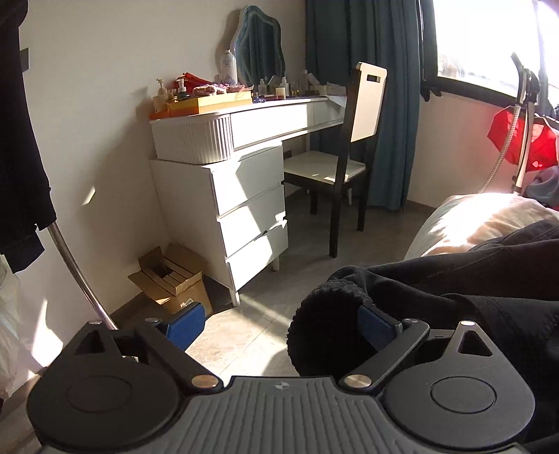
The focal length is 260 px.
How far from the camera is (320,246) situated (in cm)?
153.2

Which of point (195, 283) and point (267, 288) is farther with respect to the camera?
point (267, 288)

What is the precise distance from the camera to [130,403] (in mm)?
45

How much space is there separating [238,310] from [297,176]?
72.3cm

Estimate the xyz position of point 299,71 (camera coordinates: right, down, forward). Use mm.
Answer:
(108, -1185, 1531)

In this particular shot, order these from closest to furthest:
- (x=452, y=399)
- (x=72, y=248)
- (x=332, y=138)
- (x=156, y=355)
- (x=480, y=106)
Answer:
(x=452, y=399) < (x=156, y=355) < (x=72, y=248) < (x=480, y=106) < (x=332, y=138)

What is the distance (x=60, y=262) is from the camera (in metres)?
0.785

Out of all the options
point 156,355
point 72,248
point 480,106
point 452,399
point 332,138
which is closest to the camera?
point 452,399

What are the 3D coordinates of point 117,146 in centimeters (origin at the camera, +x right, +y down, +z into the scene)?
(-68.7, -39.9, 87.0)

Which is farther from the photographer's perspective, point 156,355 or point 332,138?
point 332,138

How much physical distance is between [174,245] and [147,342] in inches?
50.38

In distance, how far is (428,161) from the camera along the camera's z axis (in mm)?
1472

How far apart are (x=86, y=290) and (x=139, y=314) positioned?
1.890 ft

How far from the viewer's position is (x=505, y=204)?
399 millimetres

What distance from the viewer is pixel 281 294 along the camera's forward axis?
123.8 cm

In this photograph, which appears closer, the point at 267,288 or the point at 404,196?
the point at 267,288

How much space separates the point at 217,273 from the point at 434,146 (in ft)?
4.891

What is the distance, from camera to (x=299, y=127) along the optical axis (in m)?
1.105

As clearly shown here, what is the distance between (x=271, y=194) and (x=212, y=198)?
299mm

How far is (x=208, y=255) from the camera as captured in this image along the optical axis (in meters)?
1.090

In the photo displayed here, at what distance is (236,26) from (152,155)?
2.794ft

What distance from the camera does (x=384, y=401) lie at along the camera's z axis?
0.167 feet

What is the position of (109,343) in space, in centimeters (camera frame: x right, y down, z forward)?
(-5.8, 3.4, 6.9)
